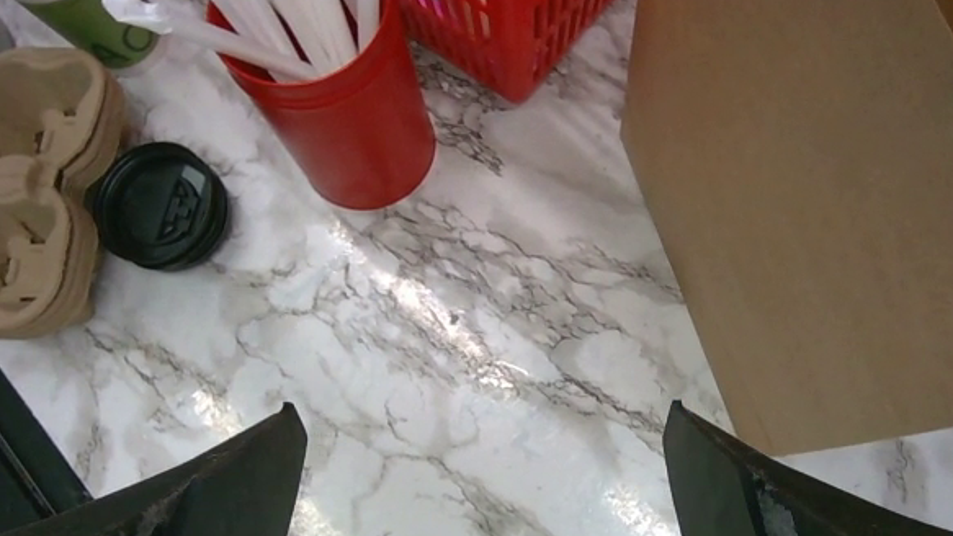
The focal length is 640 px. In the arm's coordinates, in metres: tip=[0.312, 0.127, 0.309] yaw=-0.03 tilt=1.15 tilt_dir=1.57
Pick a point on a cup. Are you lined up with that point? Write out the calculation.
Cup: pixel (357, 129)
Going straight down, the gripper lands at: (520, 492)
Offset right in the picture ≈ -0.095 m
Offset up in the picture ≈ 0.215 m
Picture right, in the arm's axes = (cos(yaw), sin(yaw)) = (cos(-0.03), sin(-0.03)) = (1.000, -0.030)
Picture up, in the arm's axes = (-sin(yaw), cos(yaw)) = (0.030, 1.000)
Move = offset right × picture right + offset up × picture up = -0.095 × (1.000, -0.030) + 0.215 × (0.030, 1.000) = (-0.089, 0.218) m
Goal = tip + move = (0.312, 0.127) + (-0.089, 0.218) = (0.223, 0.345) m
Distance to move = √((-0.089)² + 0.218²) = 0.235 m
Lined up (within 0.02 m)? 0.235 ≥ 0.02, so no
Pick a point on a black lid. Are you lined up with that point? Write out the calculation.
Black lid: pixel (161, 201)
Going straight down, the gripper lands at: (520, 492)
Offset right in the picture ≈ -0.263 m
Offset up in the picture ≈ 0.210 m
Picture right, in the arm's axes = (cos(yaw), sin(yaw)) = (cos(-0.03), sin(-0.03)) = (1.000, -0.030)
Picture up, in the arm's axes = (-sin(yaw), cos(yaw)) = (0.030, 1.000)
Move = offset right × picture right + offset up × picture up = -0.263 × (1.000, -0.030) + 0.210 × (0.030, 1.000) = (-0.257, 0.218) m
Goal = tip + move = (0.312, 0.127) + (-0.257, 0.218) = (0.055, 0.345) m
Distance to move = √((-0.257)² + 0.218²) = 0.337 m
Lined up (within 0.02 m)? 0.337 ≥ 0.02, so no
